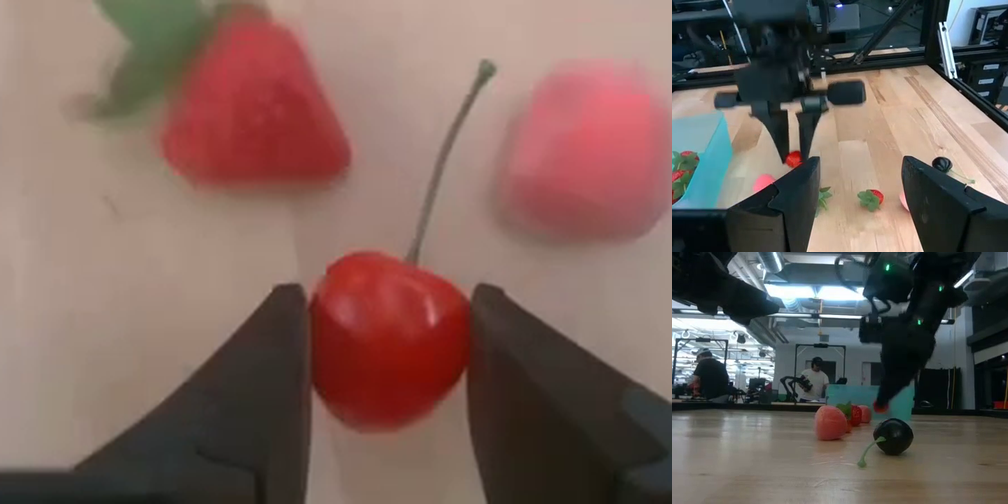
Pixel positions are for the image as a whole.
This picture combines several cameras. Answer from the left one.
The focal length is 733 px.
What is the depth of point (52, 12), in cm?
15.0
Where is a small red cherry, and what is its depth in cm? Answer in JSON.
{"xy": [390, 341], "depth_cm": 9.5}
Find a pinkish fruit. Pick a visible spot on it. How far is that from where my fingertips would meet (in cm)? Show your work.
Where the fingertips would meet: pixel (396, 333), depth: about 10.9 cm
Pinkish fruit: pixel (582, 147), depth: about 11.9 cm
Ahead = object depth - fingertip depth = 11.9 - 10.9 = 1.0 cm
Right of the fingertips: about 3.1 cm
Down from the fingertips: about -2.9 cm
Total distance = sqrt(ahead^2 + right^2 + down^2) = sqrt(1.0^2 + 3.1^2 + (-2.9)^2) = 4.4 cm
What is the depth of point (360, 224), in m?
0.143
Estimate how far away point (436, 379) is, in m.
0.098
